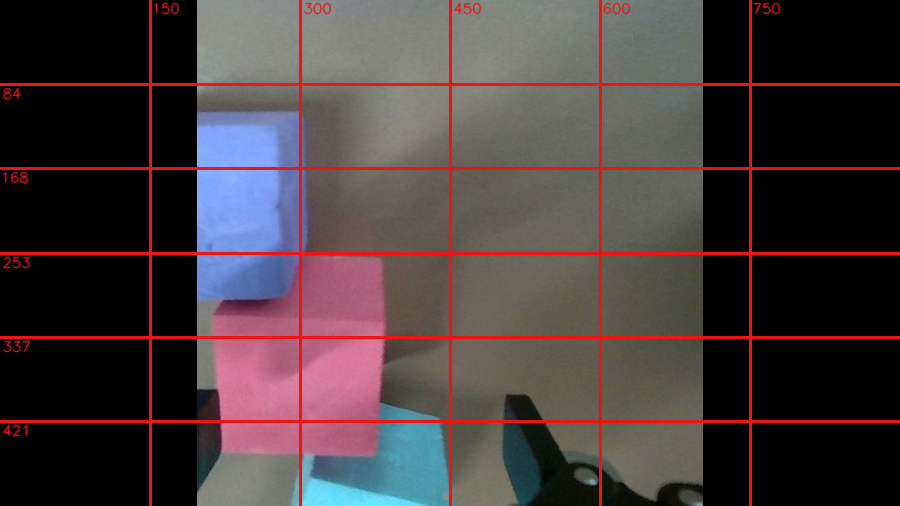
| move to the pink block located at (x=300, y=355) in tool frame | 22 mm to the left, then 20 mm up, then 7 mm forward |
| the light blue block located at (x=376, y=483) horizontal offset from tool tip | 4 mm to the right |
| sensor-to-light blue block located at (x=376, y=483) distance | 199 mm |
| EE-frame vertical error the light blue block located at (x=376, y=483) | 42 mm down |
